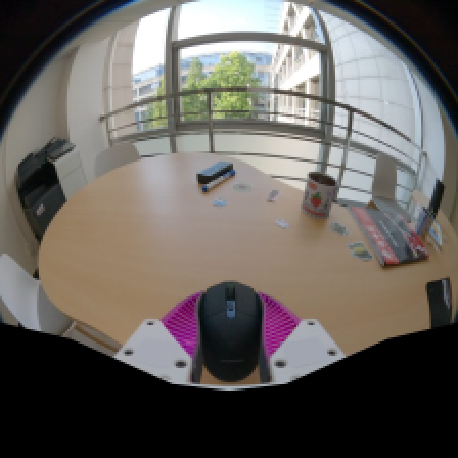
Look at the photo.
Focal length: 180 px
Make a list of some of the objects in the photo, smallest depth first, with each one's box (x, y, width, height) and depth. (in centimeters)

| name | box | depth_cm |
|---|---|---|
| small sticker | [348, 243, 24, 17] | 28.7 |
| strawberry mug | [303, 172, 36, 47] | 32.6 |
| small sticker | [329, 221, 21, 16] | 33.6 |
| small sticker | [268, 190, 12, 12] | 44.0 |
| small sticker | [233, 182, 21, 10] | 48.6 |
| white chair | [94, 143, 47, 35] | 100.5 |

